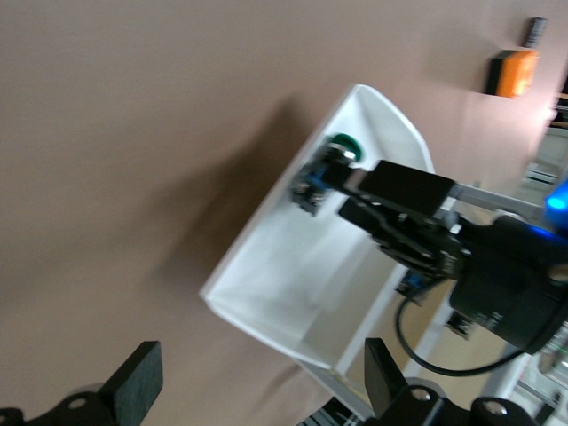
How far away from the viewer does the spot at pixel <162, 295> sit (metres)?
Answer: 0.38
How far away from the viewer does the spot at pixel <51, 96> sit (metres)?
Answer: 0.24
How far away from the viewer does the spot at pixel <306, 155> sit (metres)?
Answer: 0.31
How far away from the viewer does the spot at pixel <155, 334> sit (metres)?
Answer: 0.39
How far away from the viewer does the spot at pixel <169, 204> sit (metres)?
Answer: 0.34
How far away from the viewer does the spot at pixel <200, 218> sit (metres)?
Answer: 0.37
